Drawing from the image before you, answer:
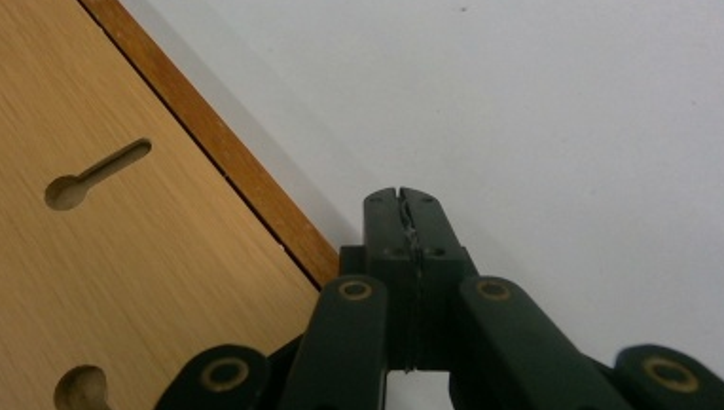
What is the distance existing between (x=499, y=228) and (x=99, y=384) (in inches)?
4.64

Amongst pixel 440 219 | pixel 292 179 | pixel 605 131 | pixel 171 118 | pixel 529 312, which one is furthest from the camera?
pixel 605 131

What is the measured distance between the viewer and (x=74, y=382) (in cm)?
8.9

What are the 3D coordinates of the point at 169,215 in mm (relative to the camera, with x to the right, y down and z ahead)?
(-48, 3, 103)

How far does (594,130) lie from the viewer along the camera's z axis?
159 mm

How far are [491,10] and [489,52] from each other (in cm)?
2.4

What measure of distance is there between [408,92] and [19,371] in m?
0.14

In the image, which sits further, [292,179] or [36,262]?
[292,179]

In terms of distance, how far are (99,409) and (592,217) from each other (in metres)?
0.15

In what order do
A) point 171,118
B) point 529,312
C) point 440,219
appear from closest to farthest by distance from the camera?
1. point 529,312
2. point 440,219
3. point 171,118

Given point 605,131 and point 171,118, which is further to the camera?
point 605,131

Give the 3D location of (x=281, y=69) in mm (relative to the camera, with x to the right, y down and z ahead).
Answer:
(-30, -50, 151)

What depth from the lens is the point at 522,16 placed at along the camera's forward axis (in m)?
0.18

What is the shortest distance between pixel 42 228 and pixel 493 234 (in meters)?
0.13

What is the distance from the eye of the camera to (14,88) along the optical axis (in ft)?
0.37

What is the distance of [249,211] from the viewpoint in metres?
0.11

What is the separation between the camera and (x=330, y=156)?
0.14 meters

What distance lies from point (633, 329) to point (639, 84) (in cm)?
10.4

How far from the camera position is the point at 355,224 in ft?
0.43

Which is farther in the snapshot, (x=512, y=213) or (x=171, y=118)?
(x=512, y=213)

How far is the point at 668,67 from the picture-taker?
0.18 m

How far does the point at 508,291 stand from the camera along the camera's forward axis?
71mm

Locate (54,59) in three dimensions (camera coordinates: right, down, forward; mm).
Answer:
(-88, -42, 117)
